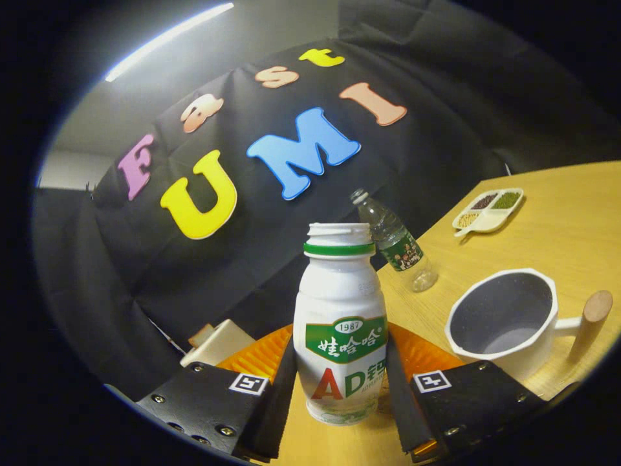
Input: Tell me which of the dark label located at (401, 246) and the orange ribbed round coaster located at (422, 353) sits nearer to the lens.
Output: The orange ribbed round coaster
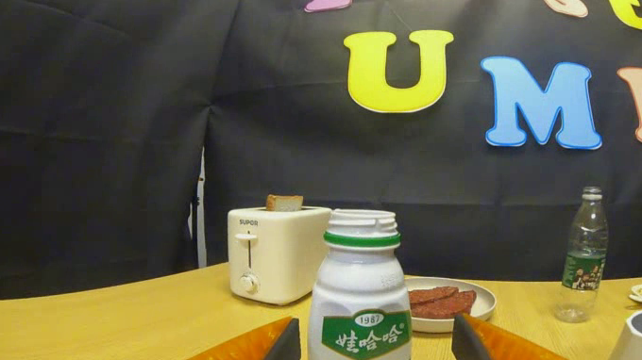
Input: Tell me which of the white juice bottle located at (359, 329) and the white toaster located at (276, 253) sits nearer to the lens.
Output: The white juice bottle
